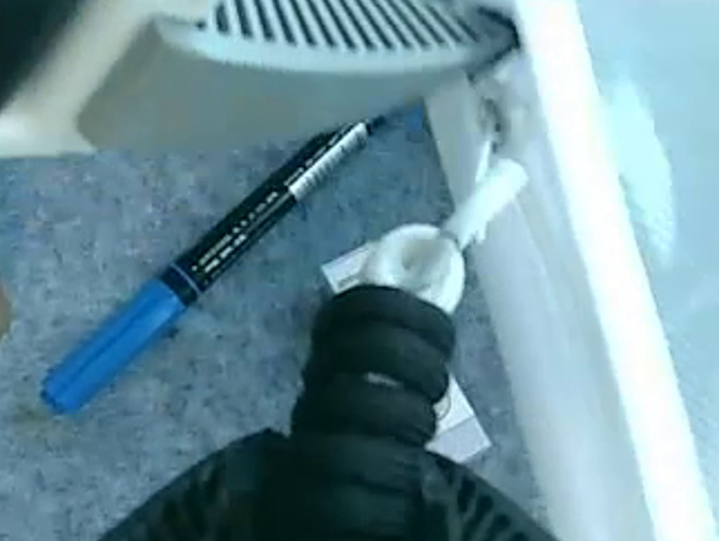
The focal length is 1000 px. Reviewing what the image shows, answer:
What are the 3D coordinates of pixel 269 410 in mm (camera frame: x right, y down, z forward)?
(-23, 35, 253)

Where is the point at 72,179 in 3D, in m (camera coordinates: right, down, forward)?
(-0.076, -0.024, 0.271)

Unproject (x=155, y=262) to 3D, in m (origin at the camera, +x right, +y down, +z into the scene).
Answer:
(-0.053, -0.002, 0.265)

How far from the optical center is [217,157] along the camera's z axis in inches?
10.89

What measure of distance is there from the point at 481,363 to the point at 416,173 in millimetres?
56

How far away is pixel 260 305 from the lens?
0.861 feet

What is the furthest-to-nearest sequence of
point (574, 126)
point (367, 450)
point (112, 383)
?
1. point (112, 383)
2. point (574, 126)
3. point (367, 450)

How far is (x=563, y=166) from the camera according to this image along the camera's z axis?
157 millimetres

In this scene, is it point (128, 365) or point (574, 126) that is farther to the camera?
point (128, 365)

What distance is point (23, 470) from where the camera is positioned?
0.806 ft

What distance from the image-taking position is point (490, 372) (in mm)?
260

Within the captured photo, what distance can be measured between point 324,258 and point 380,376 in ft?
0.473

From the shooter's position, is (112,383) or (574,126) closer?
(574,126)

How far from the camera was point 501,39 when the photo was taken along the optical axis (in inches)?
6.45

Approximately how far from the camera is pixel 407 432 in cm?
12.3

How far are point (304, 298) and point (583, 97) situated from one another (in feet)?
0.395

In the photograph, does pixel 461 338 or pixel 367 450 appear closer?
pixel 367 450

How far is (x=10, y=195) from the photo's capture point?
10.57 inches

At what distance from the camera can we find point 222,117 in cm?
12.7

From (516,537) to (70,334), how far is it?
176mm

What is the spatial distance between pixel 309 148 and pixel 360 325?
154mm

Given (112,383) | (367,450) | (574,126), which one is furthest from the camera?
(112,383)

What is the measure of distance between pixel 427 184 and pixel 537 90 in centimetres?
11.7
